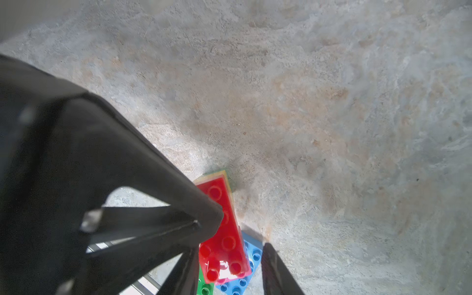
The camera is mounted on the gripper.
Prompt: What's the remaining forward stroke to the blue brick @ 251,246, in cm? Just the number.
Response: 6.9

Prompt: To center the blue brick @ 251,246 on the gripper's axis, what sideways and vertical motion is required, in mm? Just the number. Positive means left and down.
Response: -25, 91

